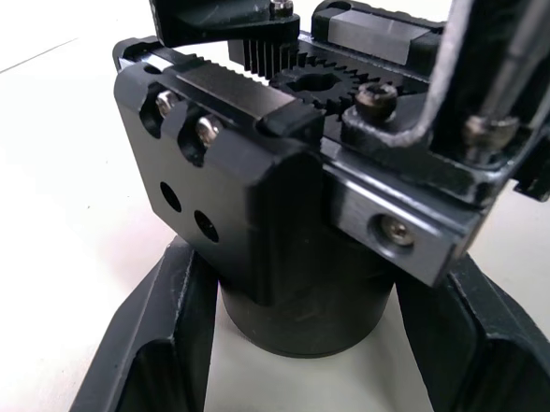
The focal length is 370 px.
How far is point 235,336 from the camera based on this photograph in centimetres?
9.2

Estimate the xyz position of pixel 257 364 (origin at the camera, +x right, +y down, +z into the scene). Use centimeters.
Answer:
(-0.4, 3.8, 8.9)

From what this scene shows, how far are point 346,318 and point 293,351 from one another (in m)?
0.016

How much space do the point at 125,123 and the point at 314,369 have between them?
0.068m

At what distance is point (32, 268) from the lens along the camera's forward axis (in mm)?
107

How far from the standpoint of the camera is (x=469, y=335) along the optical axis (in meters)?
0.060

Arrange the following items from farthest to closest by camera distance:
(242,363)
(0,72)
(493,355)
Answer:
(0,72) → (242,363) → (493,355)

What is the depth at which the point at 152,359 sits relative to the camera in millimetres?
57

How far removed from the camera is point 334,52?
7.3cm

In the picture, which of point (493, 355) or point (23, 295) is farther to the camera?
point (23, 295)

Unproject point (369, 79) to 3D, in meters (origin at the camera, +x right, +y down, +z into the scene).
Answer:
(0.016, -0.022, 0.065)

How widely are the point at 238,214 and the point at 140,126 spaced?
0.024 m

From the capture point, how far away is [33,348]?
0.299 feet

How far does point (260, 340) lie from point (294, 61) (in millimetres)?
61

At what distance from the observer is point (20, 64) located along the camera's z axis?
209mm

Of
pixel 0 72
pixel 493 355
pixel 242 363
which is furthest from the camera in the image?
pixel 0 72

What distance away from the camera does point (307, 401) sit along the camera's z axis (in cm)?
8.4

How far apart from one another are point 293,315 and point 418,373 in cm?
3.6

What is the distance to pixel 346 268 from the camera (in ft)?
0.216

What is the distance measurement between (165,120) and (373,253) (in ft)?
0.136

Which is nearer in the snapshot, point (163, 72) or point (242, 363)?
point (163, 72)

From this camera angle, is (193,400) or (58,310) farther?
(58,310)

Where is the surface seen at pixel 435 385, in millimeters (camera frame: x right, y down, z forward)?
(31, 34, 70)
